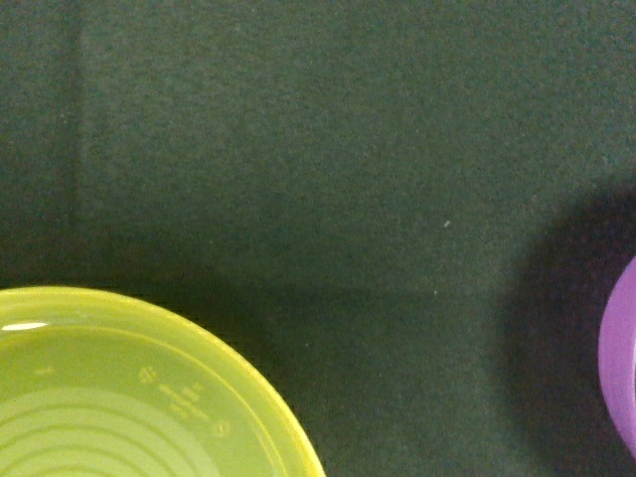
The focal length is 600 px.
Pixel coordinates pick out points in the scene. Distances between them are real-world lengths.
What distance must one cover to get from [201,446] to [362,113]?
12.6 cm

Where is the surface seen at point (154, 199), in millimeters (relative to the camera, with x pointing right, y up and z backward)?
(-57, 14, -208)

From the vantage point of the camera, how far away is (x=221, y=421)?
0.668 feet

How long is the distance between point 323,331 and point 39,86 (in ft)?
0.423

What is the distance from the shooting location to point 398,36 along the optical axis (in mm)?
207

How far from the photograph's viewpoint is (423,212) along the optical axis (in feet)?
0.678

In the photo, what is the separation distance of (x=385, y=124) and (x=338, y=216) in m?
0.035

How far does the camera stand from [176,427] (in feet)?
0.676

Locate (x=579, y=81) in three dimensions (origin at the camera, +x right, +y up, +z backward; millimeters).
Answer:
(88, 53, -206)

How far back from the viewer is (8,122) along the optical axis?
210 millimetres

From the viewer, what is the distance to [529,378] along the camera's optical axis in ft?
0.675

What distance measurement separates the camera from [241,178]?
208mm

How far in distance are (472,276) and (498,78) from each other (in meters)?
0.068

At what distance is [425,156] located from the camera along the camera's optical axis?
0.678 feet

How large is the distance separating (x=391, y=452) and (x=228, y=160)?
114 millimetres

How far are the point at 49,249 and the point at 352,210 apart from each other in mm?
105

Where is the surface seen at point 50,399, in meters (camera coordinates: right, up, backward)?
(-0.092, -0.055, -0.208)

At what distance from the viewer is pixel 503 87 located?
0.206m
